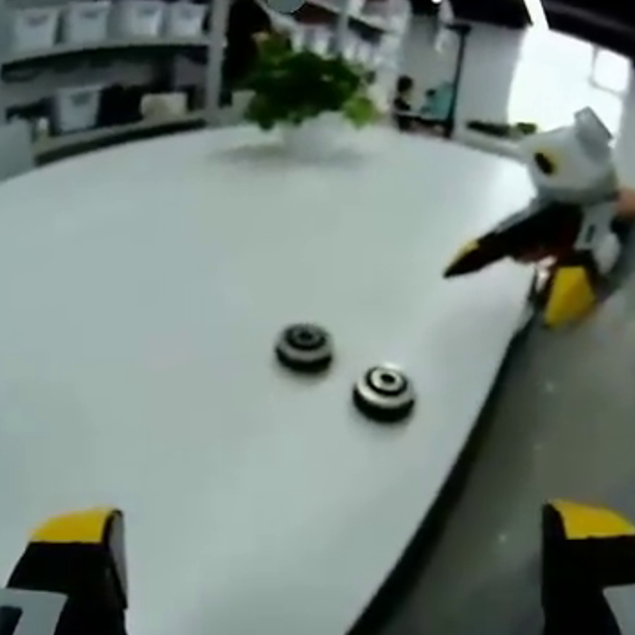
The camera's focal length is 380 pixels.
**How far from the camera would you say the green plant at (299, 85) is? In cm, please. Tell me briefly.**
It's about 72.4 centimetres away.

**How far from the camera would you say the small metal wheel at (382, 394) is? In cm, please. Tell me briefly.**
It's about 25.0 centimetres away.

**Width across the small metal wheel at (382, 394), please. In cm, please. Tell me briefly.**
Approximately 4.0 centimetres.

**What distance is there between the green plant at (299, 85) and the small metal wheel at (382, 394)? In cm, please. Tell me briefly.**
Straight line: 76.8 centimetres.

